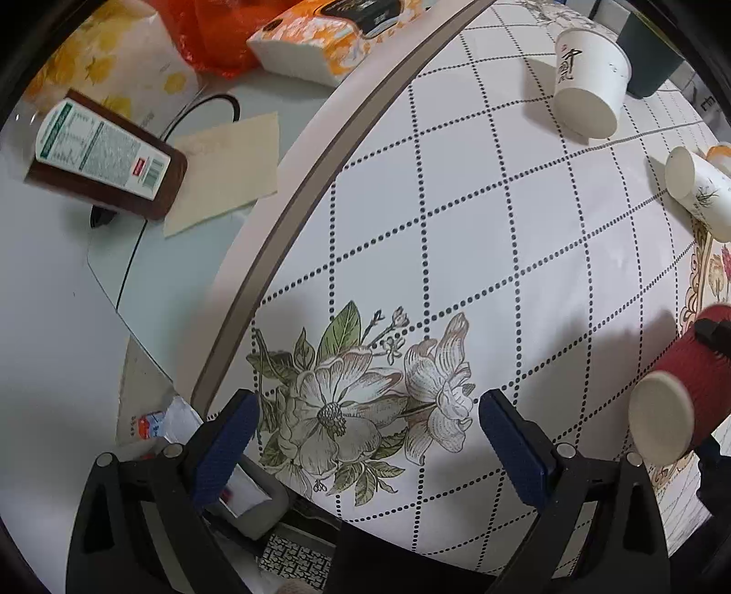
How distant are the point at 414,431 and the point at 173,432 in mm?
650

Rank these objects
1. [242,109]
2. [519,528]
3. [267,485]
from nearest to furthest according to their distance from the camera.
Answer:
[519,528], [242,109], [267,485]

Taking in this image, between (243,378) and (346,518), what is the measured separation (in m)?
0.127

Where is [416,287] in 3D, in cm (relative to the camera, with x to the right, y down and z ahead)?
(2.7, -1.3, 15.8)

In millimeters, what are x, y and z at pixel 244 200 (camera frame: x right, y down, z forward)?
(-86, -75, 170)

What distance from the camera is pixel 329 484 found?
165 mm

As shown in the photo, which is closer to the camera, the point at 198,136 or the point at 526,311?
the point at 526,311

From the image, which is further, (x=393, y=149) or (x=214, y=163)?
(x=214, y=163)

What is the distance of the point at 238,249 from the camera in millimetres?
171

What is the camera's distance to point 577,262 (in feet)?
0.455

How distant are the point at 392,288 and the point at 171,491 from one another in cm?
14.3

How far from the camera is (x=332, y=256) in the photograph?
0.166 m

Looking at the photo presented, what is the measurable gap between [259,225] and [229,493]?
62.4 centimetres

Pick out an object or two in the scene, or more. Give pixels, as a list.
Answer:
- orange bag (214,32)
- tissue pack (315,46)
- brown bottle (105,155)

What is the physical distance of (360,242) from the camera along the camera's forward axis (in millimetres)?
163

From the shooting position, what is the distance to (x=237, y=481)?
47.7cm

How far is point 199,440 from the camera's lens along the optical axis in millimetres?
68

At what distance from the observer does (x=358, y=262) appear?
16.3cm
